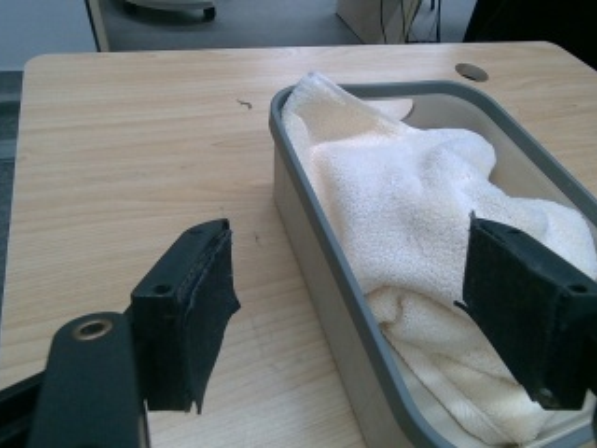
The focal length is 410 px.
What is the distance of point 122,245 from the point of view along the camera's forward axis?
0.298 metres

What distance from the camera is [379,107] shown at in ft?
1.089

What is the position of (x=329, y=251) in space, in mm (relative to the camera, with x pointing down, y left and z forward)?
(14, -16, 212)

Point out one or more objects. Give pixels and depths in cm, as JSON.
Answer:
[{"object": "towel", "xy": [407, 196], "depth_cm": 23.1}]

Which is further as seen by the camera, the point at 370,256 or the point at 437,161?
the point at 437,161

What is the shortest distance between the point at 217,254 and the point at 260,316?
0.643ft

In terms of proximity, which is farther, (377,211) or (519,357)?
(377,211)

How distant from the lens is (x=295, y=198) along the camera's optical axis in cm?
27.3

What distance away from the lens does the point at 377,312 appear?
0.233 m

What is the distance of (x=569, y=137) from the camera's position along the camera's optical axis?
1.607 ft

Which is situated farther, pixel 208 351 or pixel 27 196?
pixel 27 196

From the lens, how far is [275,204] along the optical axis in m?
0.347

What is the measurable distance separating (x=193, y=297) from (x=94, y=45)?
1503 millimetres

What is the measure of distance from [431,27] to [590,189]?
156.5 cm

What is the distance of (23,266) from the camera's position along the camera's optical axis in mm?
276

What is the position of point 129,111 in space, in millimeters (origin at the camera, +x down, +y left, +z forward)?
(-111, 166, 401)

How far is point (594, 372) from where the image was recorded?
0.220ft

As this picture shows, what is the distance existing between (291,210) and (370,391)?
5.25 inches
